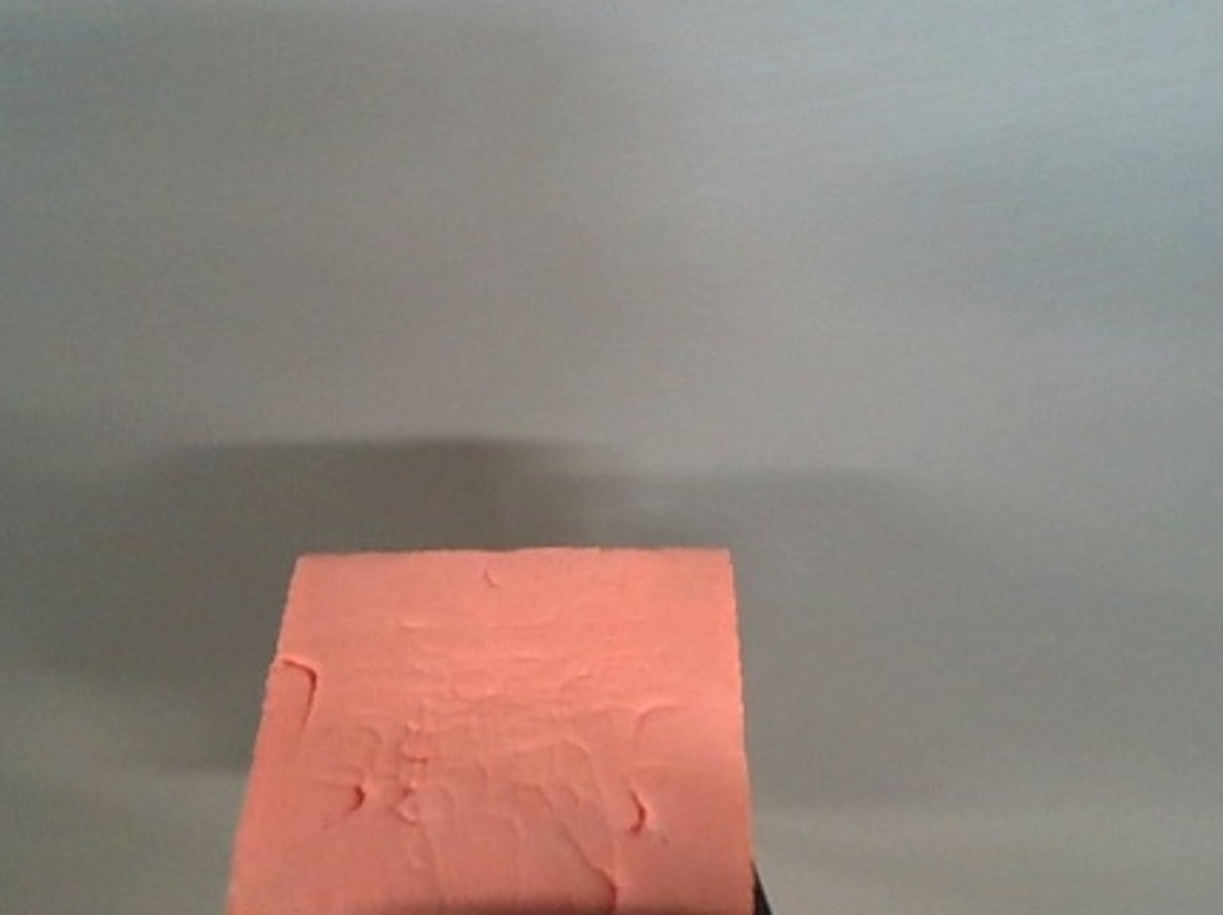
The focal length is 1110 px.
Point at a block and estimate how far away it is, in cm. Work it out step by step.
Position in the image: (494, 885)
Opposite edges: (235, 848), (751, 848)
Span in the image = 751 - 235 = 516 px
Physical span ≈ 6.2 cm
Distance = focal length × physical span / span in the image = 1110 × 6.2 / 516 = 13.3 cm
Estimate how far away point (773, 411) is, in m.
0.222
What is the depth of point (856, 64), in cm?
19.8
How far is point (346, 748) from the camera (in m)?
0.143
